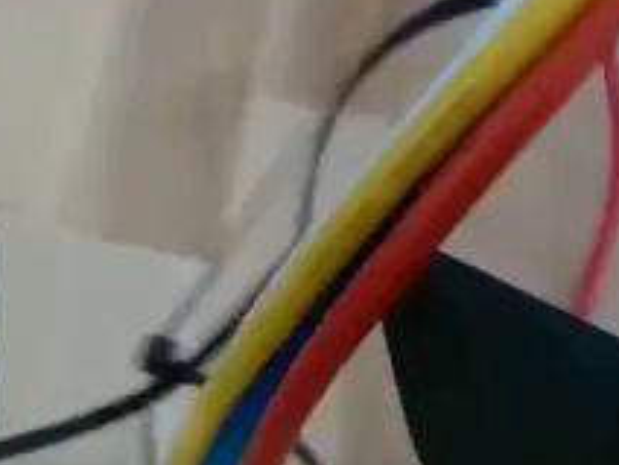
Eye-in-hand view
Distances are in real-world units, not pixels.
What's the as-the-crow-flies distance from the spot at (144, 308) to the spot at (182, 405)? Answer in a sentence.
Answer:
The distance is about 2.5 cm.
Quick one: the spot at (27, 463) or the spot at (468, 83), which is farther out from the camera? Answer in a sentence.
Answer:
The spot at (27, 463) is further.
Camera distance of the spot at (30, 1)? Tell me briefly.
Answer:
Somewhere near 26.5 cm.
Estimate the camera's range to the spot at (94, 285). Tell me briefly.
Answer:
Looks like 23.3 cm.
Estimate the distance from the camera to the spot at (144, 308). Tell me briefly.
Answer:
Around 23.3 cm.
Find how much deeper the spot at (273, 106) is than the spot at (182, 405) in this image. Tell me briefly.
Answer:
3.9 cm more distance.
